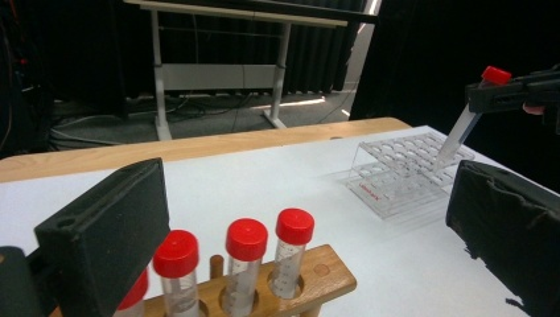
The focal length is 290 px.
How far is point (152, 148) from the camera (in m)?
0.47
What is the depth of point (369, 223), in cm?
36.1
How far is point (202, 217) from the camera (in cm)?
33.0
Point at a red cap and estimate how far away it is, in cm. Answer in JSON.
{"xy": [176, 258], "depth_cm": 12.4}
